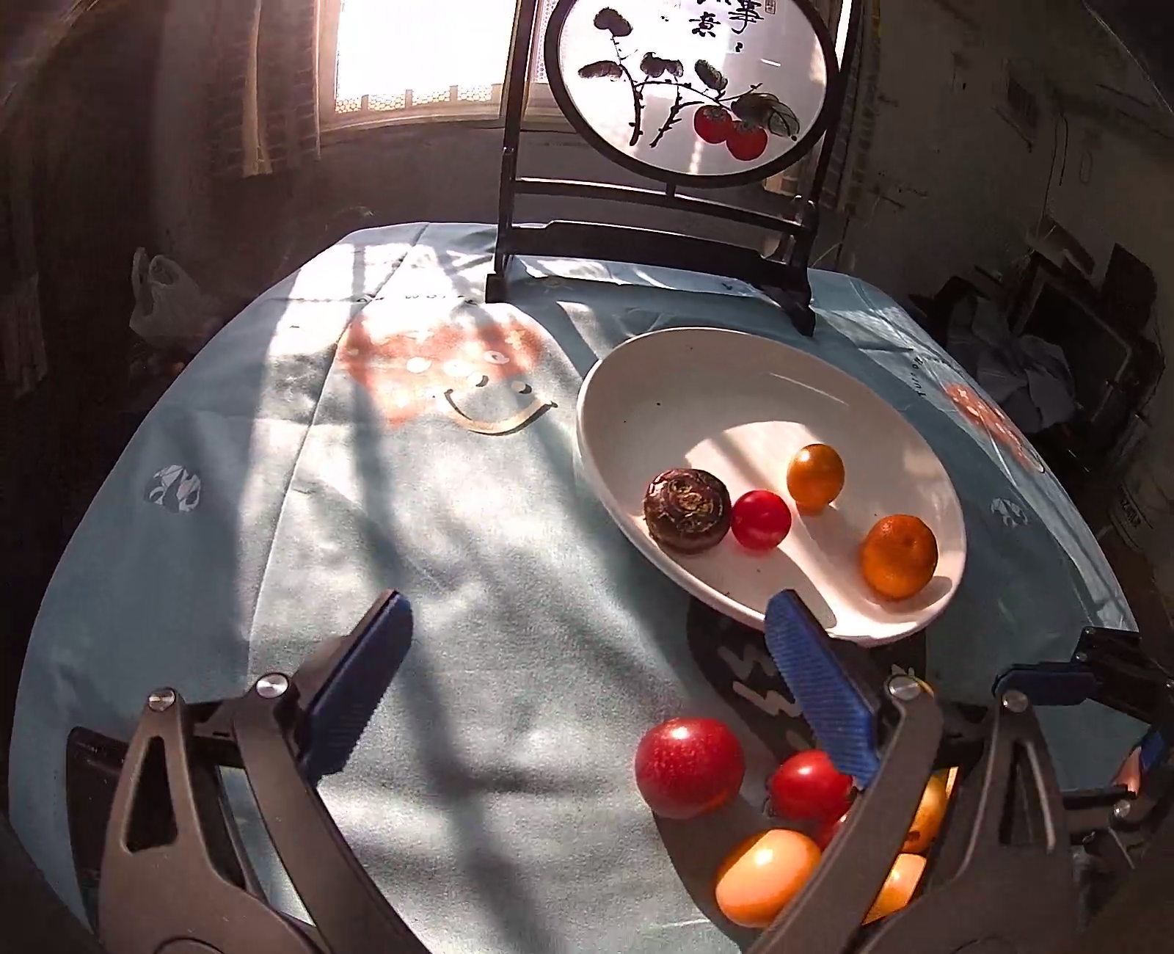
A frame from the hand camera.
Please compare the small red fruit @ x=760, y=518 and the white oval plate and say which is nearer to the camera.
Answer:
the small red fruit
